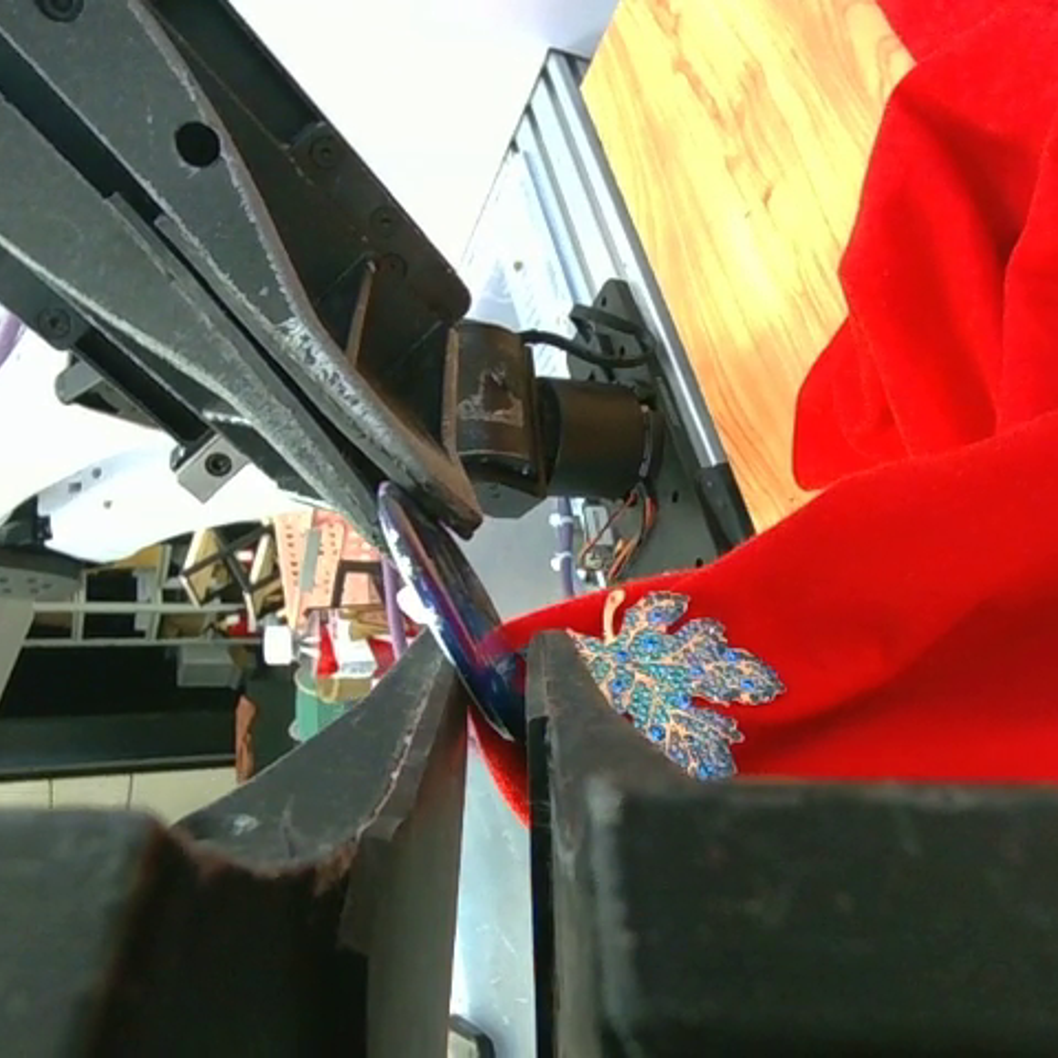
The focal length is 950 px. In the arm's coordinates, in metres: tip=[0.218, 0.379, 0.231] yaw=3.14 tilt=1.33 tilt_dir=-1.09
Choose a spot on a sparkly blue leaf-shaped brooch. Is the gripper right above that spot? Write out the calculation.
Sparkly blue leaf-shaped brooch: pixel (660, 666)
Going straight down, the gripper lands at: (726, 641)
Gap right in the image ~ 0.007 m (measured in the arm's xy plane; from this camera angle, the point appears left of the landing spot)
Gap up in the image ~ -0.004 m
Image right, in the arm's axes = (cos(yaw), sin(yaw)) = (cos(3.14), sin(3.14)) = (-1.000, 0.002)
Image up, in the arm's axes = (-sin(yaw), cos(yaw)) = (-0.002, -1.000)
Move = gap right * image right + gap up * image up = 0.007 * (-1.000, 0.002) + (-0.004) * (-0.002, -1.000) = (-0.007, 0.004) m
Target = tip + move = (0.218, 0.379) + (-0.007, 0.004) = (0.211, 0.383) m
Distance to move = sqrt((-0.007)**2 + 0.004**2) = 0.008 m
Lined up (within 0.02 m)? 0.008 < 0.02, so yes
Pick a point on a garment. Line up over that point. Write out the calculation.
Garment: pixel (1056, 508)
Going straight down, the gripper lands at: (726, 641)
Gap right in the image ~ 0.024 m
Gap up in the image ~ 0.026 m
Image right, in the arm's axes = (cos(yaw), sin(yaw)) = (cos(3.14), sin(3.14)) = (-1.000, 0.002)
Image up, in the arm's axes = (-sin(yaw), cos(yaw)) = (-0.002, -1.000)
Move = gap right * image right + gap up * image up = 0.024 * (-1.000, 0.002) + 0.026 * (-0.002, -1.000) = (-0.024, -0.026) m
Target = tip + move = (0.218, 0.379) + (-0.024, -0.026) = (0.194, 0.353) m
Distance to move = sqrt((-0.024)**2 + (-0.026)**2) = 0.035 m
Lined up already (within 0.02 m)? 0.035 >= 0.02, so no
